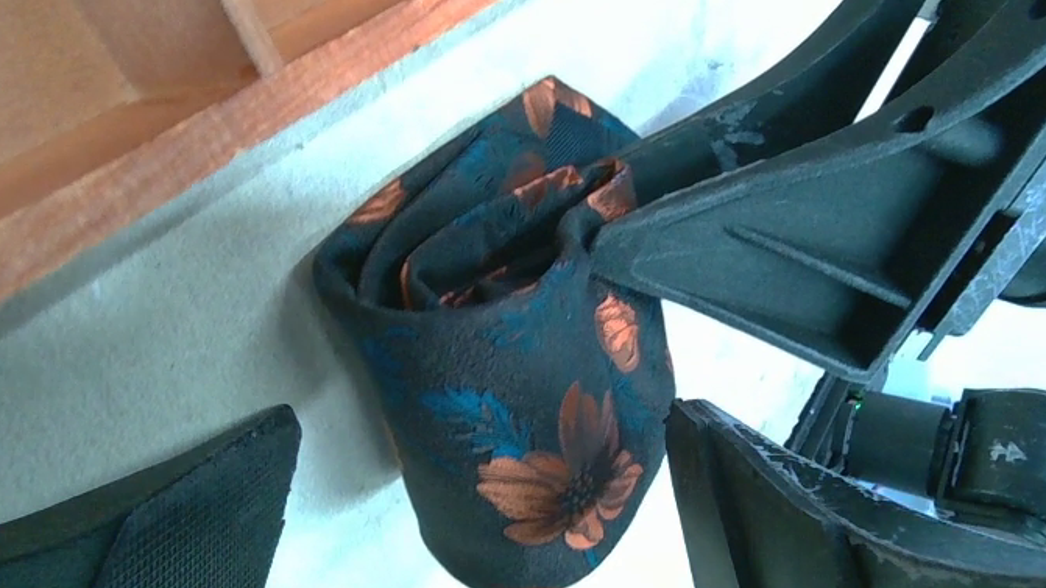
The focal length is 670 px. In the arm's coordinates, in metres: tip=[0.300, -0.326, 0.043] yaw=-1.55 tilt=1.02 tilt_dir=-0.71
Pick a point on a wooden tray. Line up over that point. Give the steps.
Wooden tray: at (91, 53)
Going straight down, the gripper lands at: (491, 416)
Error right in the picture ≈ -0.066 m
Error up in the picture ≈ 0.070 m
Picture right, in the arm's axes = (cos(yaw), sin(yaw)) = (cos(-1.55), sin(-1.55)) = (0.021, -1.000)
Picture up, in the arm's axes = (-sin(yaw), cos(yaw)) = (1.000, 0.021)
Move = error right * picture right + error up * picture up = -0.066 * (0.021, -1.000) + 0.070 * (1.000, 0.021) = (0.069, 0.067) m
Goal = tip + move = (0.300, -0.326) + (0.069, 0.067) = (0.369, -0.259) m
Distance to move = sqrt(0.069^2 + 0.067^2) = 0.096 m
Lined up already (within 0.02 m)? 0.096 >= 0.02, so no
